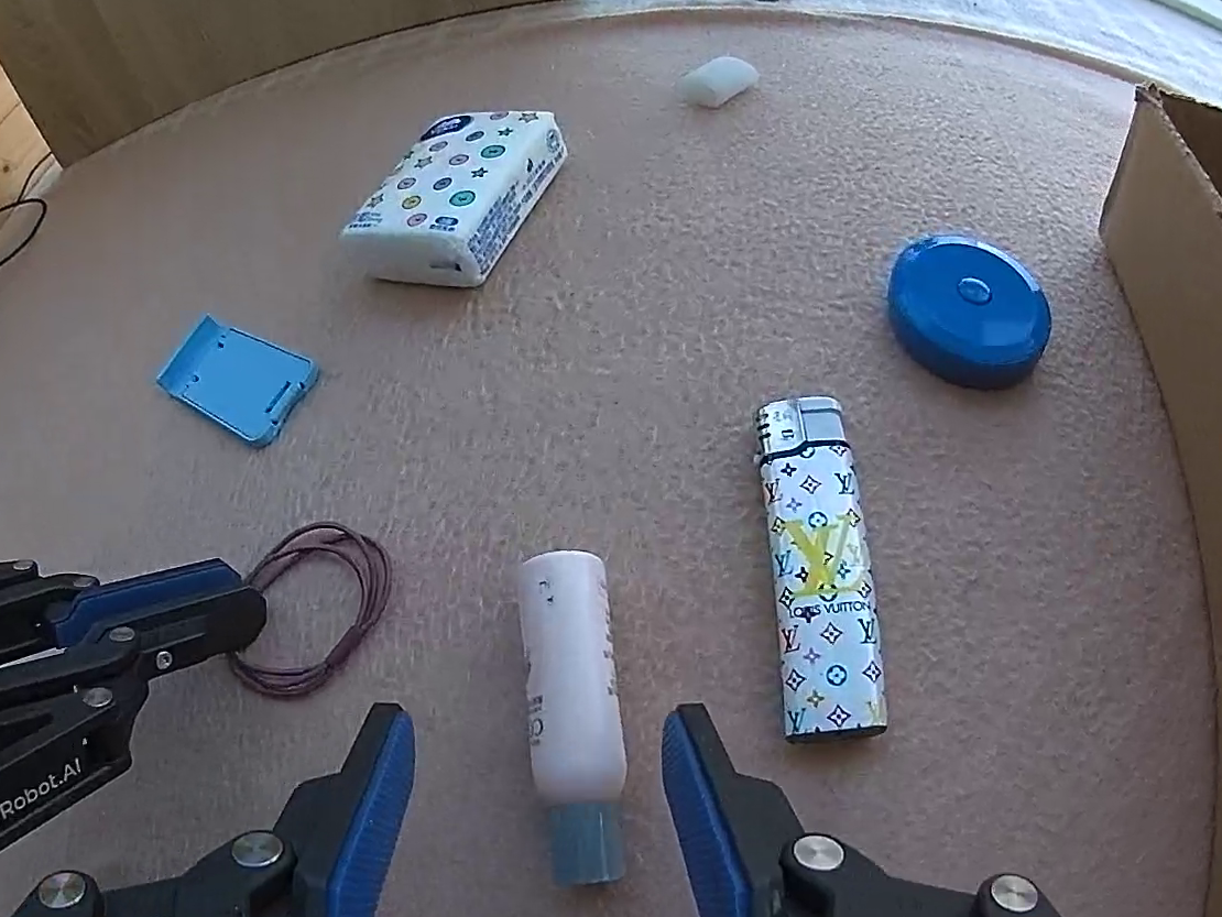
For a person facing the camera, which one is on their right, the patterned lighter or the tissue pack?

The tissue pack.

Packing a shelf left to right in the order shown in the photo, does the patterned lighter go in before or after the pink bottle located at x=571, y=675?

After.

